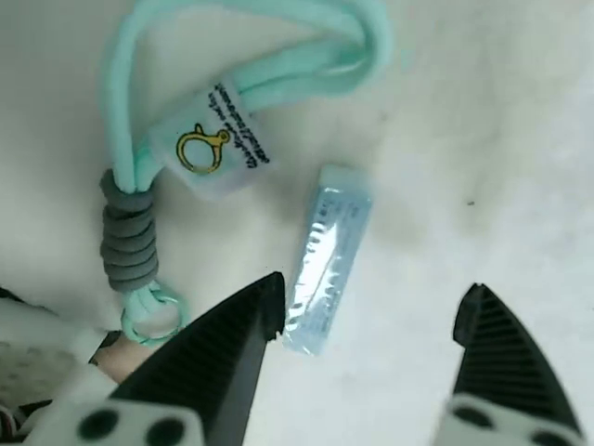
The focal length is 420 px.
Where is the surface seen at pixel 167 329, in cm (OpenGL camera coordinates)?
(-6.5, -5.0, -19.7)

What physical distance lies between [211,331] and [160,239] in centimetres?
7.7

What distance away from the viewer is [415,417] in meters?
0.21

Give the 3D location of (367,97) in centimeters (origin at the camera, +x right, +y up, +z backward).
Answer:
(2.0, 4.2, -13.9)

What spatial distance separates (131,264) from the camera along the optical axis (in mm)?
168

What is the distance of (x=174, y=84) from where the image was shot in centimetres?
14.2

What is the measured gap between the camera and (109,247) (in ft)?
0.55

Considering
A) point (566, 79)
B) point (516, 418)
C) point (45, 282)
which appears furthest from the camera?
point (45, 282)

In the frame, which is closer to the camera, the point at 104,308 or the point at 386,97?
the point at 386,97

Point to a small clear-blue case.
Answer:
(327, 255)

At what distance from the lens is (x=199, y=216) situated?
0.17 m

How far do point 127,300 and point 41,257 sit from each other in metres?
0.04

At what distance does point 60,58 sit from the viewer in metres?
0.14

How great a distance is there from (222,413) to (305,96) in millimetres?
97

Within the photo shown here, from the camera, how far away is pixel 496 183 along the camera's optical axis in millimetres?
149

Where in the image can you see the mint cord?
[269,68]

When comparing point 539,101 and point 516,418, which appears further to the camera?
point 539,101

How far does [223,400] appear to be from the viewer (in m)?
0.09

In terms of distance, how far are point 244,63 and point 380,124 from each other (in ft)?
0.16
